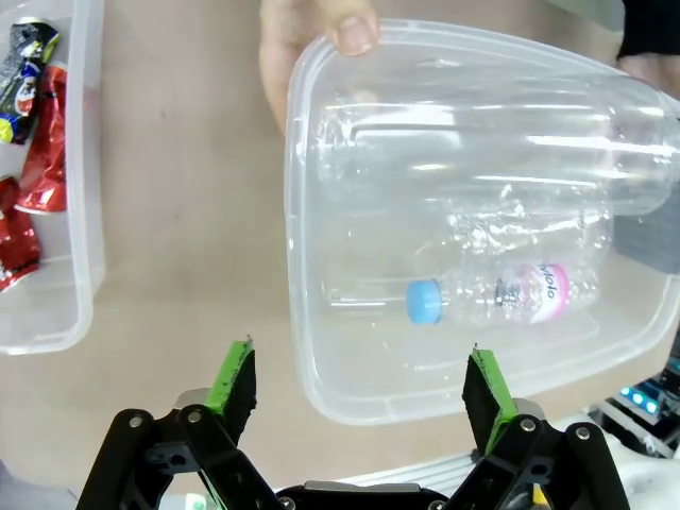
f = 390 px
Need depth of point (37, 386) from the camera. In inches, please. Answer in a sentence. The distance from the camera to point (37, 386) is 12.5 inches.
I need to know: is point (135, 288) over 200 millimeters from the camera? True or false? true
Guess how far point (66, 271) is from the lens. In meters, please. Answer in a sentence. Along the camera's viewing axis, point (66, 271) is 0.303 meters out.
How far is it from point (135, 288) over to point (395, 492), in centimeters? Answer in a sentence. As the crow flies, point (135, 288) to point (395, 492) is 32.2 centimeters.
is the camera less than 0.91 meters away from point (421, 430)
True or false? true
